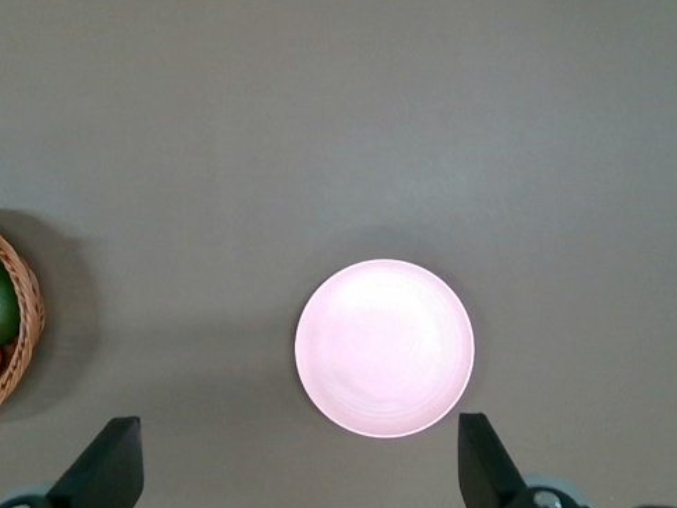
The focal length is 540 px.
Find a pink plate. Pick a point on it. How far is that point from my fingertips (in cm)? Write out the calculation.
Where the fingertips would meet: at (300, 424), depth ~ 16.4 cm
Pink plate: at (382, 337), depth ~ 60.7 cm
Ahead = object depth - fingertip depth = 60.7 - 16.4 = 44.3 cm
Right of the fingertips ~ 6.4 cm
Down from the fingertips ~ 6.2 cm
Total distance = sqrt(ahead**2 + right**2 + down**2) = sqrt(44.3**2 + 6.4**2 + 6.2**2) = 45.2 cm
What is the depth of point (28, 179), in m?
0.630
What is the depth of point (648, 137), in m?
0.607
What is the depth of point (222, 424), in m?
0.619
